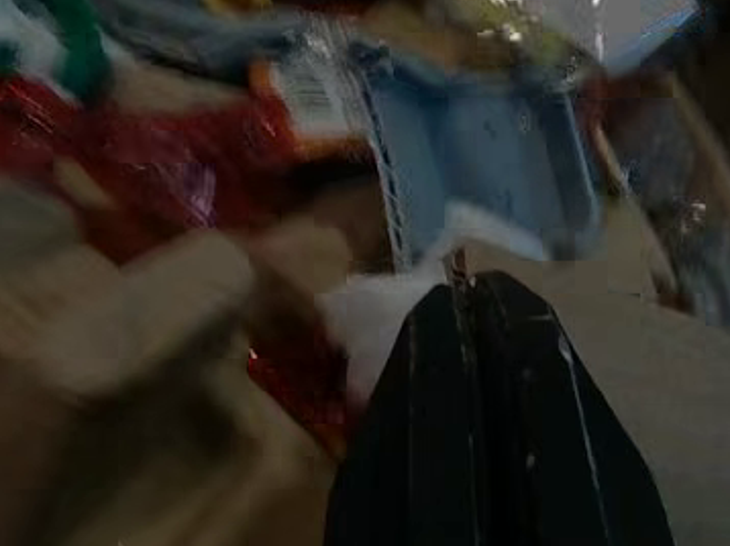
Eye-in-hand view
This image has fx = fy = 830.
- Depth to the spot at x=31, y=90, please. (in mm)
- 151 mm
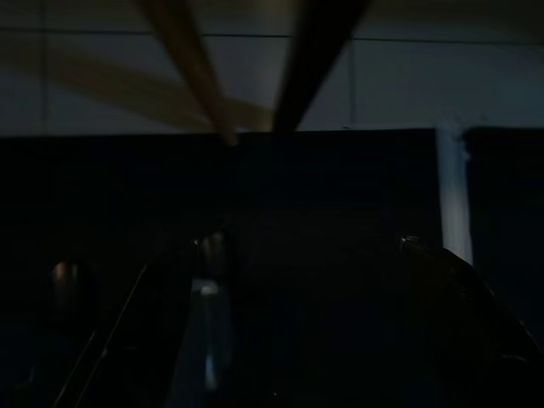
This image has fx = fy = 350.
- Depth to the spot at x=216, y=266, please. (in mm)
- 625 mm
